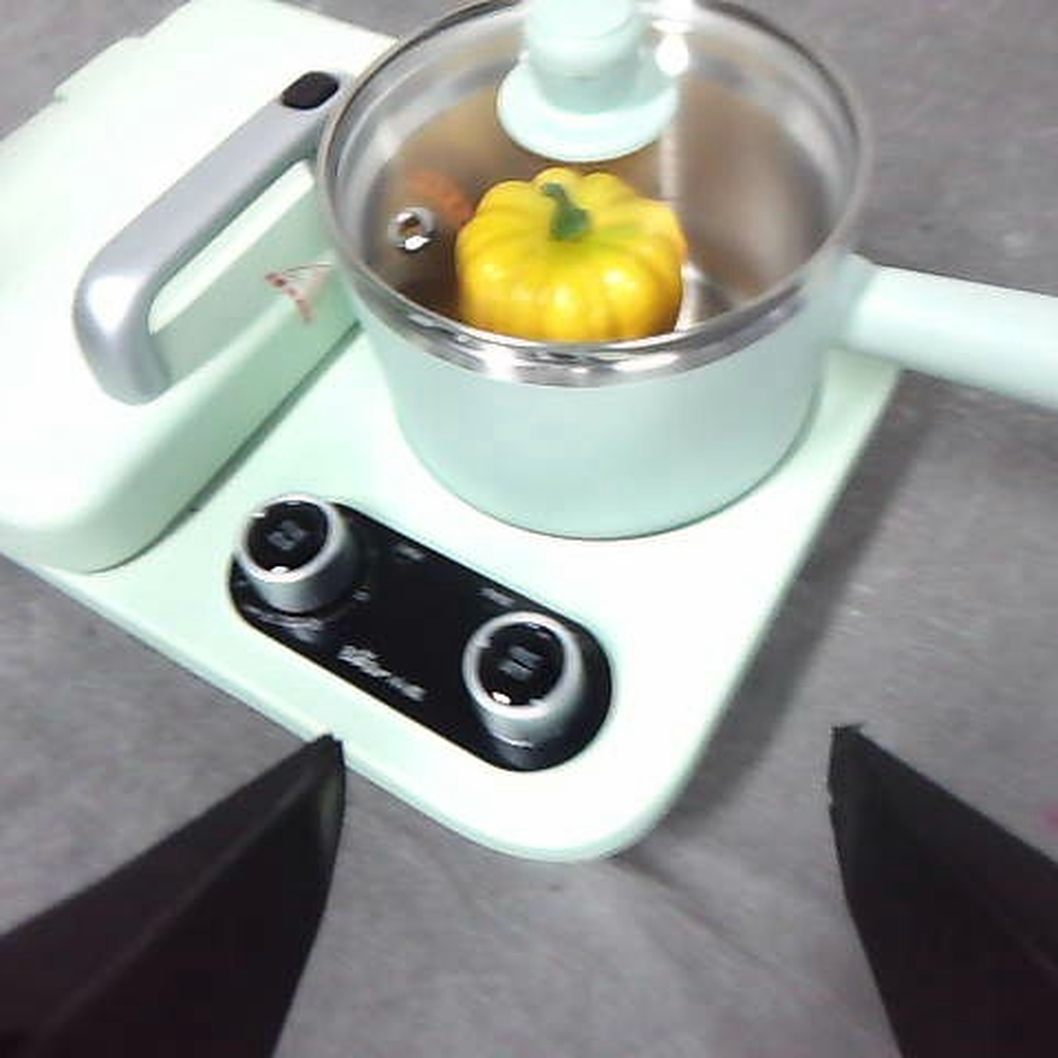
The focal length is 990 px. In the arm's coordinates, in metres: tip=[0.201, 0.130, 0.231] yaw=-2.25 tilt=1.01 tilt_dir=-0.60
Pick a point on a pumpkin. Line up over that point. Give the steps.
Pumpkin: pixel (571, 252)
Spot straight below the gripper: (664, 1051)
Gap right in the image ≈ -0.014 m
Gap up in the image ≈ 0.212 m
Image right, in the arm's axes = (cos(yaw), sin(yaw)) = (cos(-2.25), sin(-2.25)) = (-0.628, -0.778)
Image up, in the arm's axes = (-sin(yaw), cos(yaw)) = (0.778, -0.628)
Move = gap right × image right + gap up × image up = -0.014 × (-0.628, -0.778) + 0.212 × (0.778, -0.628) = (0.174, -0.122) m
Goal = tip + move = (0.201, 0.130) + (0.174, -0.122) = (0.375, 0.008) m
Length of the move = √(0.174² + (-0.122)²) = 0.213 m
Already lined up (within 0.02 m)? 0.213 ≥ 0.02, so no
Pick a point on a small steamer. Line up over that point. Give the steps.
Small steamer: pixel (609, 428)
Spot straight below the gripper: (664, 1051)
Gap right in the image ≈ -0.003 m
Gap up in the image ≈ 0.135 m
Image right, in the arm's axes = (cos(yaw), sin(yaw)) = (cos(-2.25), sin(-2.25)) = (-0.628, -0.778)
Image up, in the arm's axes = (-sin(yaw), cos(yaw)) = (0.778, -0.628)
Move = gap right × image right + gap up × image up = -0.003 × (-0.628, -0.778) + 0.135 × (0.778, -0.628) = (0.107, -0.082) m
Goal = tip + move = (0.201, 0.130) + (0.107, -0.082) = (0.308, 0.048) m
Length of the move = √(0.107² + (-0.082)²) = 0.135 m
Already lined up (within 0.02 m)? 0.135 ≥ 0.02, so no
